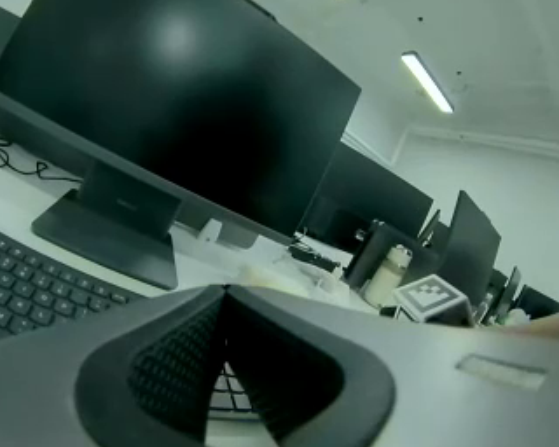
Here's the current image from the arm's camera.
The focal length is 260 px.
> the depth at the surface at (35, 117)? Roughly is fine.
Roughly 9 inches.
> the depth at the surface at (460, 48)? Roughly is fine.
Roughly 101 inches.
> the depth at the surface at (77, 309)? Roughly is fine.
Roughly 8 inches.
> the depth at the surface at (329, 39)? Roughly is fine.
Roughly 129 inches.
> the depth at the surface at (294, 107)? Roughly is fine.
Roughly 16 inches.
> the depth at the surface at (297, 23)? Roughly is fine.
Roughly 118 inches.
